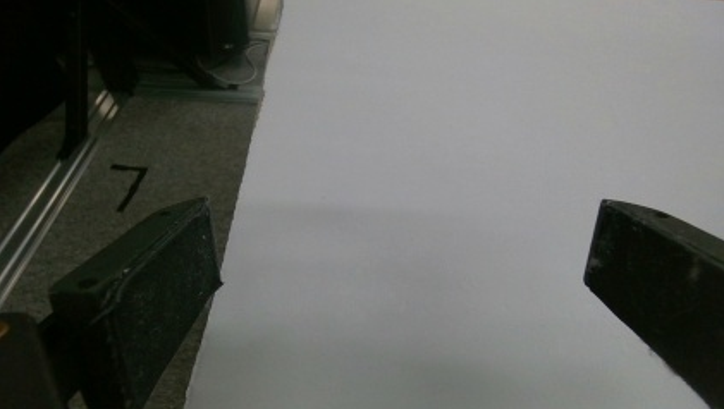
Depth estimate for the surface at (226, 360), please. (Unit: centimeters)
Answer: 17.6 cm.
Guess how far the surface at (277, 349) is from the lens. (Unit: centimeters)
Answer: 17.9 cm.
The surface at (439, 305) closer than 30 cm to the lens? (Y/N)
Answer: Y.
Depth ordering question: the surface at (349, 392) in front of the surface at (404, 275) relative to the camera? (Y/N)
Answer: Y.
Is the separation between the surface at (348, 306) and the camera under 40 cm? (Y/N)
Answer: Y.
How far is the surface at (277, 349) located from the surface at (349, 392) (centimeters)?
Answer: 4.0 cm.
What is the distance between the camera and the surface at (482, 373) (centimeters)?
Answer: 17.6 cm.
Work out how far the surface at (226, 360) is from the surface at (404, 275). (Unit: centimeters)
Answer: 9.7 cm.
